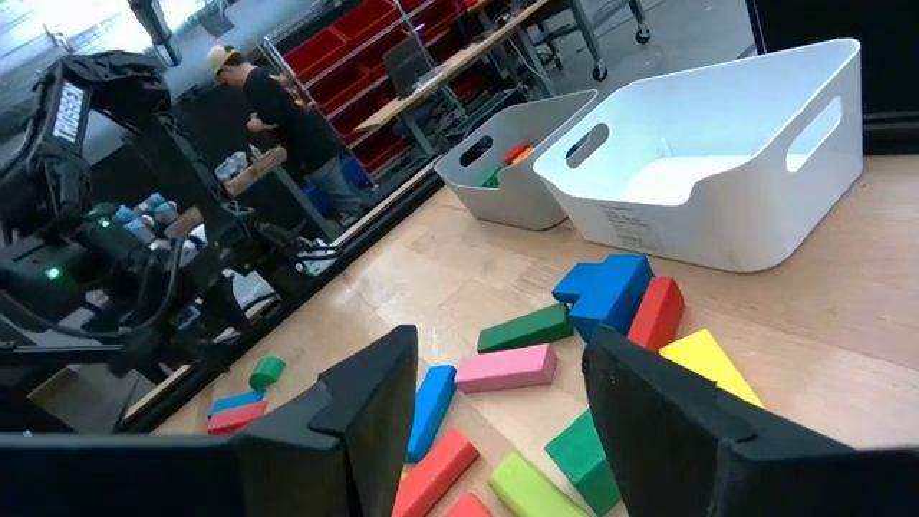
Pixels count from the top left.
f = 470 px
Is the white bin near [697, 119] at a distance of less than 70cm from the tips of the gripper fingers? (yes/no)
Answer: yes
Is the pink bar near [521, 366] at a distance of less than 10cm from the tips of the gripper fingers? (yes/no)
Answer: no
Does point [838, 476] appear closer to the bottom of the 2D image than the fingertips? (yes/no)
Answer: yes
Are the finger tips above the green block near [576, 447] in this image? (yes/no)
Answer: yes
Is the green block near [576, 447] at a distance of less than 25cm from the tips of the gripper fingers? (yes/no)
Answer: yes
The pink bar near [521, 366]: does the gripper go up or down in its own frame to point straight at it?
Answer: down
